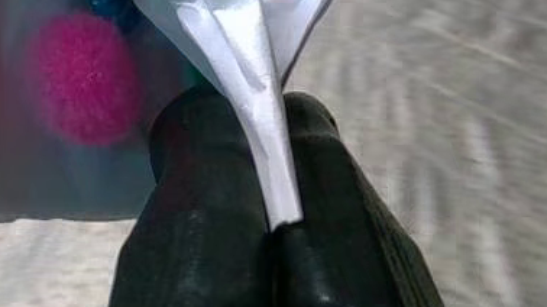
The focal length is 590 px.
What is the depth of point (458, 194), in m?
0.527
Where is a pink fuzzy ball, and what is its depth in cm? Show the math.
Position in the image: (80, 67)
Edge pixels: (67, 17), (100, 144)
Size in pixels = √((100 - 67)² + (144 - 17)²) = 131 px
Physical size ≈ 2.3 cm
Distance from the camera = focal length × physical size / size in pixels = 590 × 2.3 / 131 = 10.4 cm
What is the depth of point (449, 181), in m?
0.542
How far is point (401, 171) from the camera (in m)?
0.561
